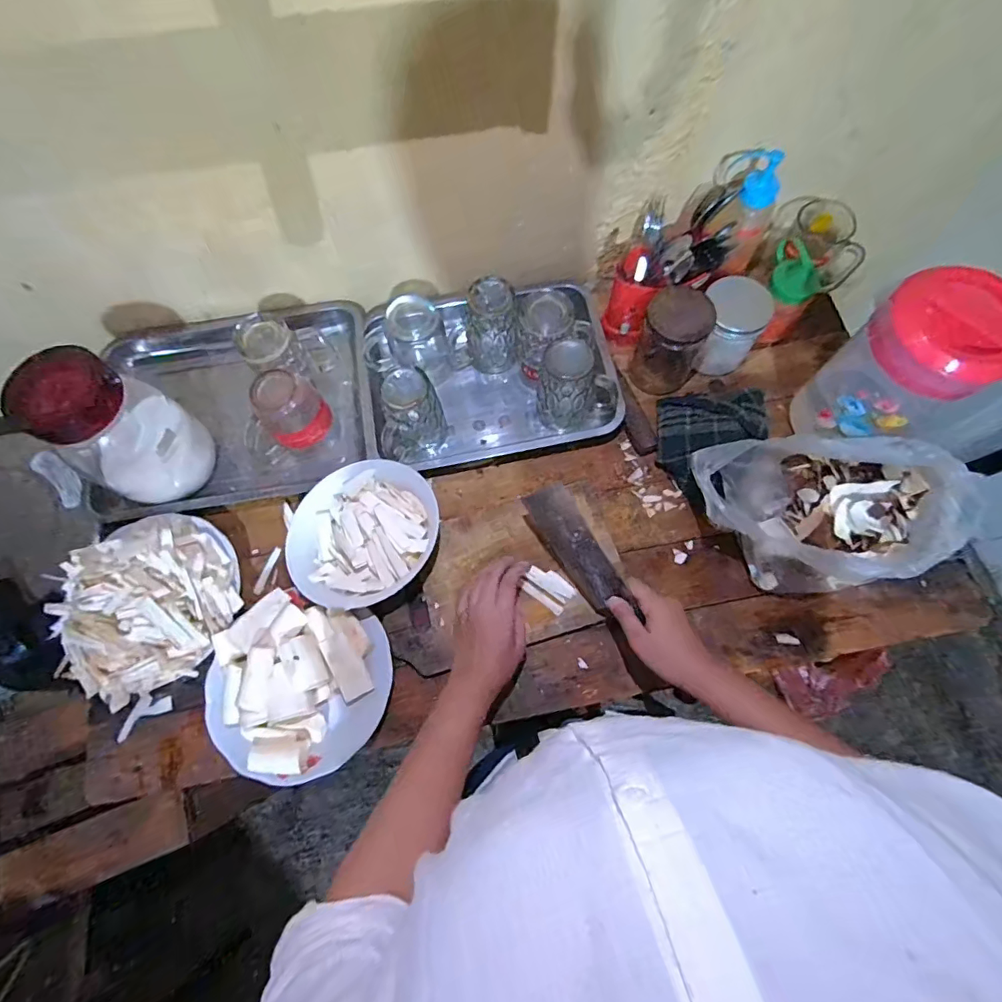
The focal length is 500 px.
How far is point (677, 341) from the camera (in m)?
0.630
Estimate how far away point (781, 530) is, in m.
0.507
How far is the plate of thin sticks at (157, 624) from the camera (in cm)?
57.8
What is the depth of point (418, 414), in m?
0.609
